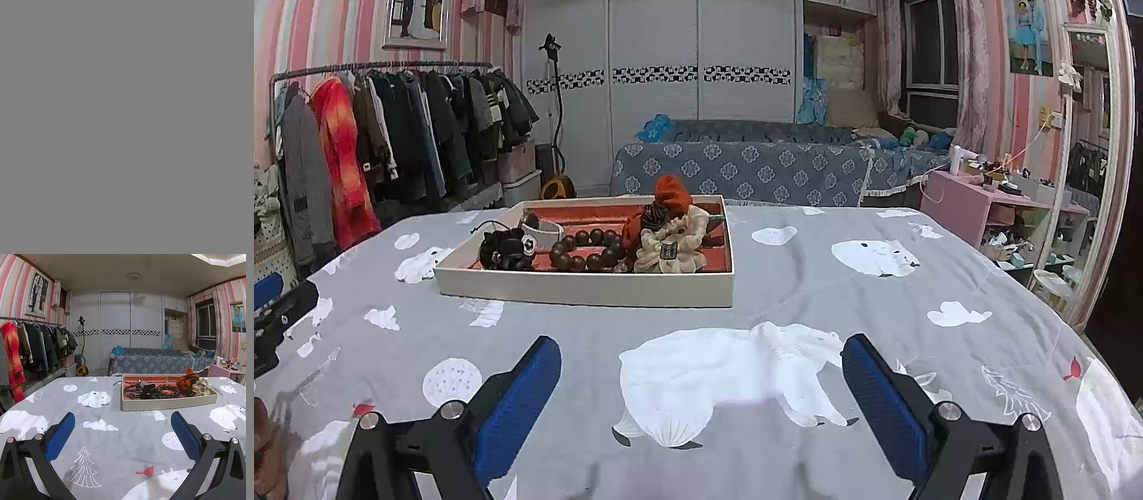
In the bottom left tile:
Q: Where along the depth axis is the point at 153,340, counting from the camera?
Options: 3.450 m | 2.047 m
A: 3.450 m
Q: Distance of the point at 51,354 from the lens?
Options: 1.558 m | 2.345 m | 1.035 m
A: 1.558 m
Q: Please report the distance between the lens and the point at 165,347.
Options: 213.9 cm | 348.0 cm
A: 348.0 cm
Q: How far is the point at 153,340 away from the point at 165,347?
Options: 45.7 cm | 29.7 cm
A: 45.7 cm
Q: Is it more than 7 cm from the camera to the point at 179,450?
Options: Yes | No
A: Yes
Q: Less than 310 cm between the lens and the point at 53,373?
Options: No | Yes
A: Yes
